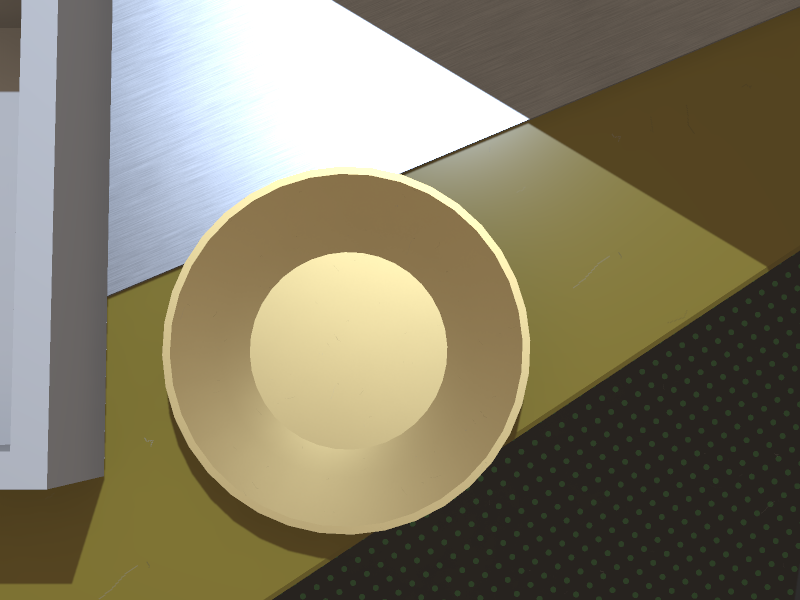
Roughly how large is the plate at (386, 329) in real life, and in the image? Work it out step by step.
Real span ≈ 14.4 cm
Opposite edges: (182, 432), (510, 268)
Span in the image = √((510 − 182)² + (432 − 268)²) = 367 px
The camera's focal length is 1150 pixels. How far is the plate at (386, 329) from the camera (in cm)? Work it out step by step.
Depth = focal length × real span / span in the image = 1150 × 14.4 / 367 = 45.1 cm
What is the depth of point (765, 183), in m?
0.483
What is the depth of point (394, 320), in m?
0.475
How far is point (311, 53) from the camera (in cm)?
48.7
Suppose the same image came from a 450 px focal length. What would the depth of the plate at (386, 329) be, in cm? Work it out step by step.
Depth = focal length × real span / span in the image = 450 × 14.4 / 367 = 17.7 cm
